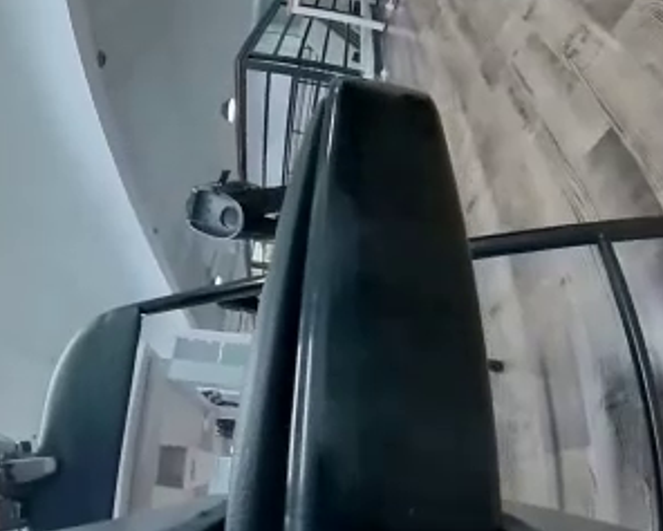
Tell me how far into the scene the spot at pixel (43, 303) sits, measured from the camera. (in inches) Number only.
135.1

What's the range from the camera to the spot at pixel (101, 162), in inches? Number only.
110.2

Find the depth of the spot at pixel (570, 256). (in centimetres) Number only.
46.6

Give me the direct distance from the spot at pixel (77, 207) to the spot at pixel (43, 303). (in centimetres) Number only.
129.4

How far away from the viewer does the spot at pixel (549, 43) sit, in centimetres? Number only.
55.2

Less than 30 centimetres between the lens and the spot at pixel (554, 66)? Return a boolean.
False

